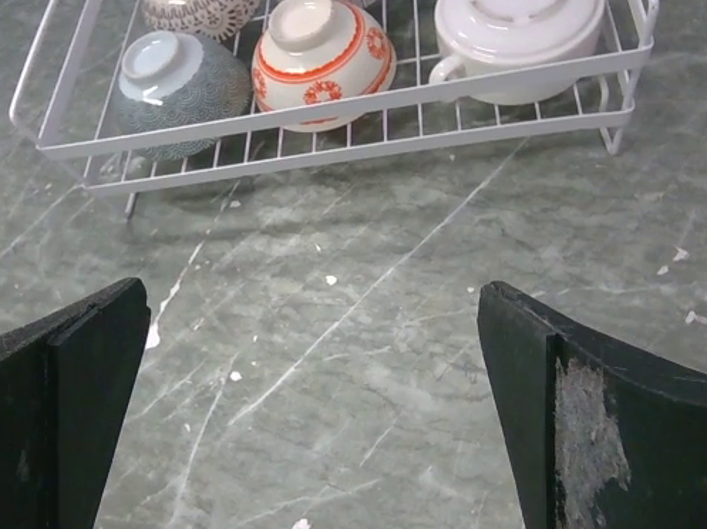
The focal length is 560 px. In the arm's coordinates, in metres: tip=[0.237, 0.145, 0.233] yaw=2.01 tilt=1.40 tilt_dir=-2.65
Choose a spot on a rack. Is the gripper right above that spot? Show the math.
Rack: pixel (413, 118)
Where the gripper would land: (432, 424)
Error right in the image ≈ 0.003 m
Error up in the image ≈ 0.233 m
Image right, in the arm's axes = (cos(yaw), sin(yaw)) = (cos(2.01), sin(2.01)) = (-0.425, 0.905)
Image up, in the arm's axes = (-sin(yaw), cos(yaw)) = (-0.905, -0.425)
Move = error right × image right + error up × image up = 0.003 × (-0.425, 0.905) + 0.233 × (-0.905, -0.425) = (-0.212, -0.096) m
New position = tip + move = (0.237, 0.145) + (-0.212, -0.096) = (0.025, 0.049) m
Distance to move = √((-0.212)² + (-0.096)²) = 0.233 m
Lined up (within 0.02 m)? 0.233 ≥ 0.02, so no
